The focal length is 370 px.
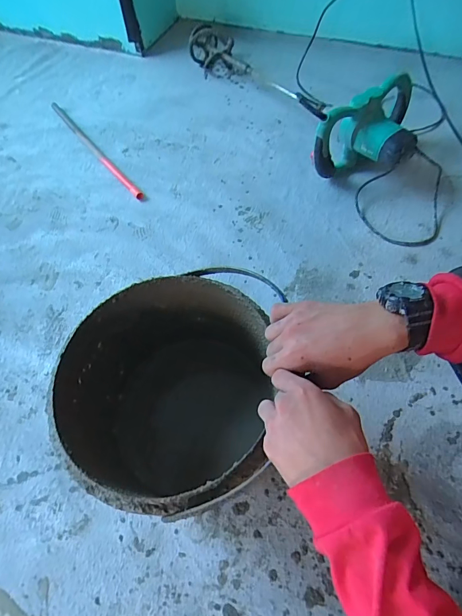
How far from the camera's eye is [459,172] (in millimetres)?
928

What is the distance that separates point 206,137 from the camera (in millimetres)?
1122

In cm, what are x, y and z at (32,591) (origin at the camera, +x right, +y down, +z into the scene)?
(-32.3, 46.3, 60.7)

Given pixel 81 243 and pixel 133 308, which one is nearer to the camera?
pixel 133 308

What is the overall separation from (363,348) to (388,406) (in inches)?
16.75

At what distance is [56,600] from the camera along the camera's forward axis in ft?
1.95

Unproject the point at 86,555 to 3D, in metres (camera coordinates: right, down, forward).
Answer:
(-0.243, 0.417, 0.626)

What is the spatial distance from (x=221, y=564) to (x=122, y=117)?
49.98 inches

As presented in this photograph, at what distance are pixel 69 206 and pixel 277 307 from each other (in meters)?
0.88

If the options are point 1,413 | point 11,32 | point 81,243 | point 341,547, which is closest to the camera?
point 341,547

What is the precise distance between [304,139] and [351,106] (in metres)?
0.24

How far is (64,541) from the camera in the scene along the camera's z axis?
640mm

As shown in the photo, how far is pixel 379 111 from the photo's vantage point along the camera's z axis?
2.779ft

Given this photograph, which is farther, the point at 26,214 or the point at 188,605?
the point at 26,214

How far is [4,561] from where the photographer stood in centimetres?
63.3

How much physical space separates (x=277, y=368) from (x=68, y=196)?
0.97 metres

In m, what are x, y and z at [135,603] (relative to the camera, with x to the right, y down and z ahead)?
(-0.151, 0.468, 0.588)

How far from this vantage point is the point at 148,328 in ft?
1.92

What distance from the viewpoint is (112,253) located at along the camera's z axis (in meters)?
0.93

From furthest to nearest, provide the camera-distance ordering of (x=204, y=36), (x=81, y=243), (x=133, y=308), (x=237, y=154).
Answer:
(x=204, y=36), (x=237, y=154), (x=81, y=243), (x=133, y=308)

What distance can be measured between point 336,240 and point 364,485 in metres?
0.70

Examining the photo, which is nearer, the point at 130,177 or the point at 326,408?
the point at 326,408

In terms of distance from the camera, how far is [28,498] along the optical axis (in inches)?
26.71
